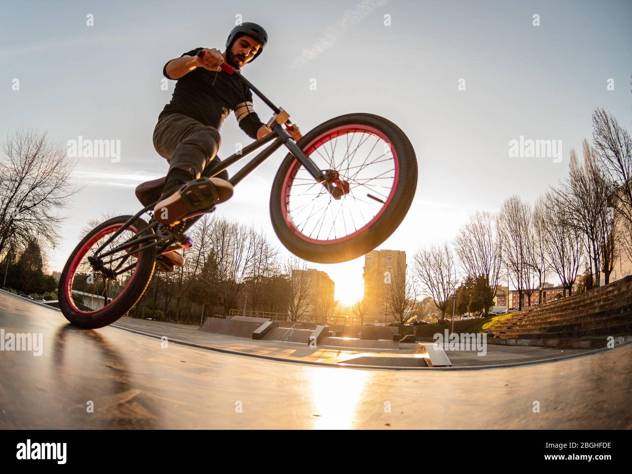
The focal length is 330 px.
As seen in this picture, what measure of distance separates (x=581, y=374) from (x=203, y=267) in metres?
27.7

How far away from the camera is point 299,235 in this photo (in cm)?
252

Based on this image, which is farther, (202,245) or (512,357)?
(202,245)

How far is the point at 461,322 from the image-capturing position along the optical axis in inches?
1403

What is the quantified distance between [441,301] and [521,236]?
37.6ft

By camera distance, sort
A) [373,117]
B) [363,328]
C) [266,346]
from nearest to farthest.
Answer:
[373,117] → [266,346] → [363,328]

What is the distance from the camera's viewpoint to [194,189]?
2.19 meters

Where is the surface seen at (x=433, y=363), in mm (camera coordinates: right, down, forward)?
(3278, 3535, 9367)

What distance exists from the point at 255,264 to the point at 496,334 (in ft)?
81.4

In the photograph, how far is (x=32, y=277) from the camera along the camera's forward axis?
37.2 m

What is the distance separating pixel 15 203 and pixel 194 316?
80.6ft

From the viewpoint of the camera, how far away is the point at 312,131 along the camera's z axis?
8.77 feet

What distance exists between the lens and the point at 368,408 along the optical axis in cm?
145

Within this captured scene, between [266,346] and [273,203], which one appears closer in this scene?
[273,203]

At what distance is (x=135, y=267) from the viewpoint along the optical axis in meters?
2.95

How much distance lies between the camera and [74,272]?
3.42 meters

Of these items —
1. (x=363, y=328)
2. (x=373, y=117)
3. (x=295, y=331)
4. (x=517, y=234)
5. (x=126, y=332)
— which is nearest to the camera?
(x=373, y=117)

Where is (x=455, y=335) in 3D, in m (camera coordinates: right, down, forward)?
(12.92, 9.13, 31.14)

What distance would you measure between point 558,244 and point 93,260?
3592 centimetres

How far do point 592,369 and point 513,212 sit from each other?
3561 centimetres

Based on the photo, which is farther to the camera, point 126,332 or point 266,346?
point 266,346

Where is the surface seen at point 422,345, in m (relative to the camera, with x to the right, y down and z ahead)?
(3.95, 4.06, 12.50)

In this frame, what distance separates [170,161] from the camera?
255 centimetres
